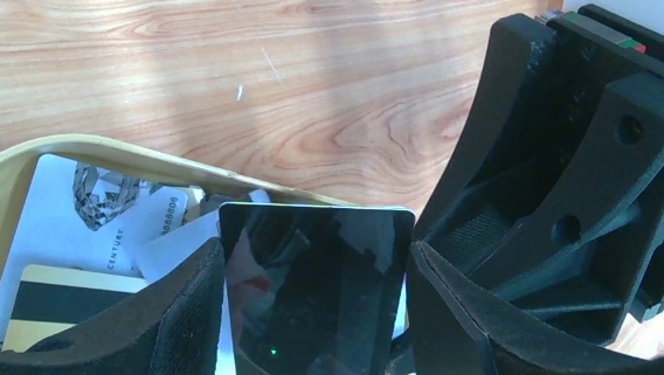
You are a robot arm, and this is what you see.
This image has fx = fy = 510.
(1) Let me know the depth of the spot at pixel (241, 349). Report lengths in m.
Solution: 0.15 meters.
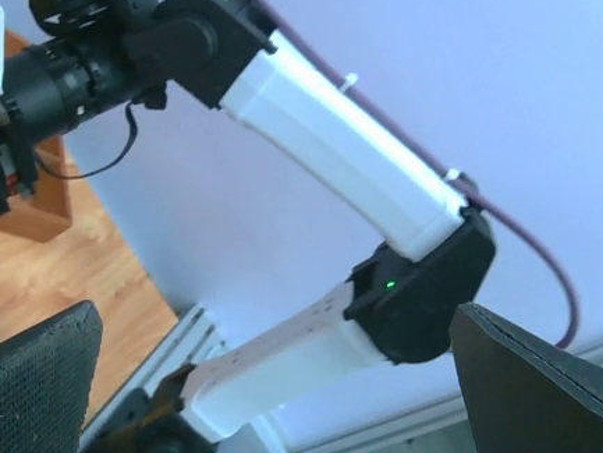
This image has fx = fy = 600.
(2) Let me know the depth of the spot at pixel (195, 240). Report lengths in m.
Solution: 0.88 meters.
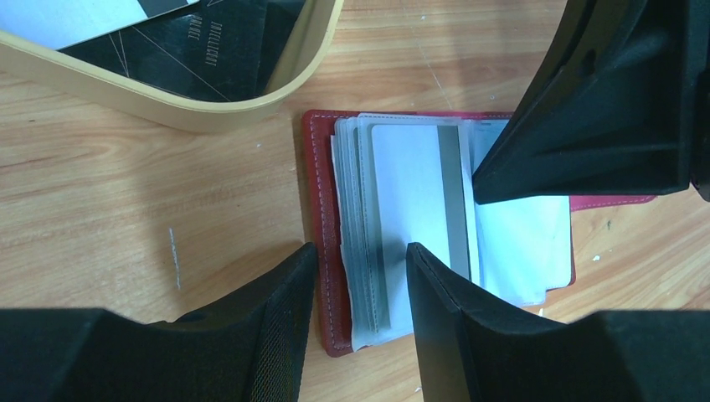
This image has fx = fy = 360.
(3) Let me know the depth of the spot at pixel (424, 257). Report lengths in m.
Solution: 0.12 meters.
